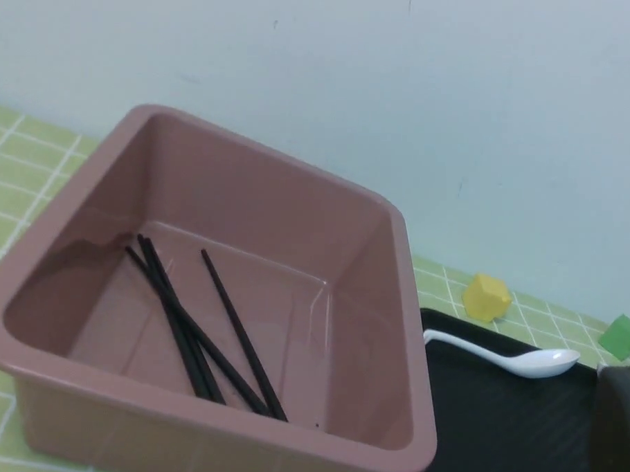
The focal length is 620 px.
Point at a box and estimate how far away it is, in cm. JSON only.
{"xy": [260, 194], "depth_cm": 51.0}
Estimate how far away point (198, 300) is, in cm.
46.6
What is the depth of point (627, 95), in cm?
60.9
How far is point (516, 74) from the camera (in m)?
0.58
